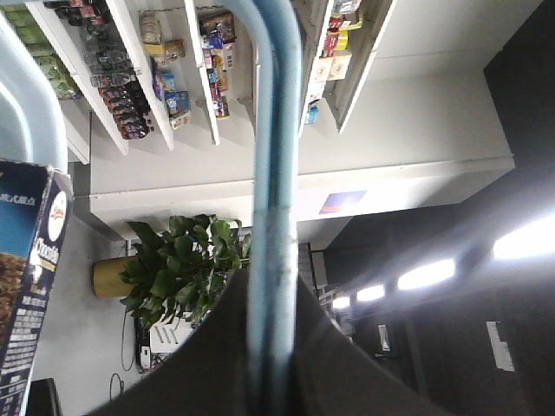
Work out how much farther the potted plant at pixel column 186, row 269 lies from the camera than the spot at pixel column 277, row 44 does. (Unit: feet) About 9.6 feet
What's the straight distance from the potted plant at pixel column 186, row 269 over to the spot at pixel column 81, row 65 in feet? About 5.1 feet
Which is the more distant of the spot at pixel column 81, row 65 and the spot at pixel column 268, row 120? The spot at pixel column 81, row 65
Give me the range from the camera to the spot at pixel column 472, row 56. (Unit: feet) About 10.3 feet
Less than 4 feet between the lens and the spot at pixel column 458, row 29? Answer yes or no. No
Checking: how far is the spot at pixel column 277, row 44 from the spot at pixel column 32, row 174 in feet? About 0.5 feet
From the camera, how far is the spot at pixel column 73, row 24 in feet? About 6.4 feet
